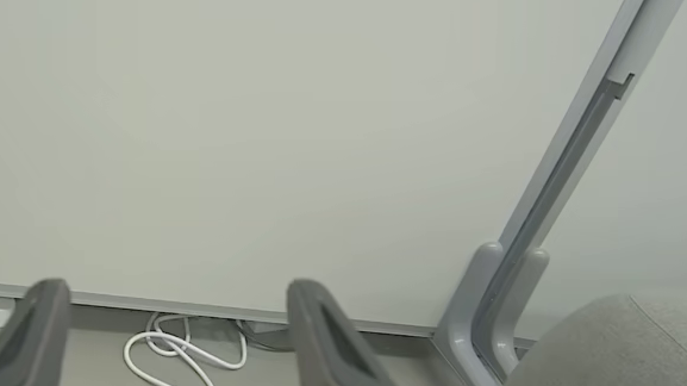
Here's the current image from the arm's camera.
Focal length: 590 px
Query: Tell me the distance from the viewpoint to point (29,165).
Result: The depth is 0.637 m.
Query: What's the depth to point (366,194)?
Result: 0.809 m from the camera.
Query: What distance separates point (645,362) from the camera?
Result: About 0.568 m from the camera.
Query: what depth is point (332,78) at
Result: Around 0.721 m.
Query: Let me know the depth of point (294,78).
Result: Around 0.705 m.
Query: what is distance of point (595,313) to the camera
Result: Around 0.647 m.
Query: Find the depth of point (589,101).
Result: Looks like 0.859 m.
